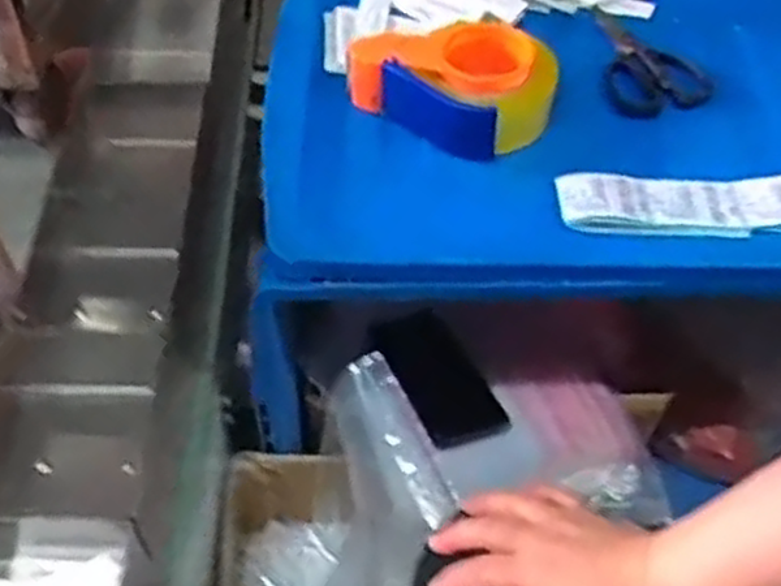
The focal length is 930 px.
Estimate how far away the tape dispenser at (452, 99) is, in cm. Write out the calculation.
Opposite edges: (347, 92), (559, 77)
Physical span ≈ 18.2 cm
Span in pixels = √((559 − 347)² + (92 − 77)²) = 213 px
Depth = focal length × physical span ÷ span in pixels = 930 × 18.2 ÷ 213 = 79.5 cm
